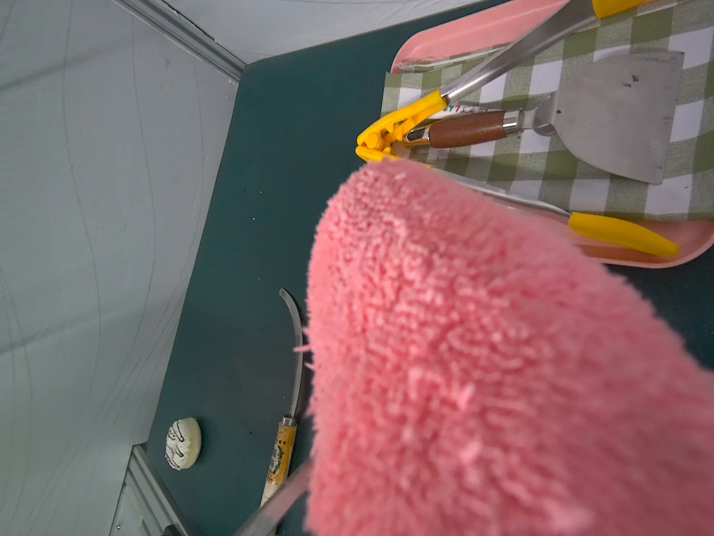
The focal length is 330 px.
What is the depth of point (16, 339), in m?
0.51
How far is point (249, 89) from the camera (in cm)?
64.1
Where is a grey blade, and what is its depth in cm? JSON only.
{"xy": [612, 107], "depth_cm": 24.3}
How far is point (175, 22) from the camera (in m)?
0.58
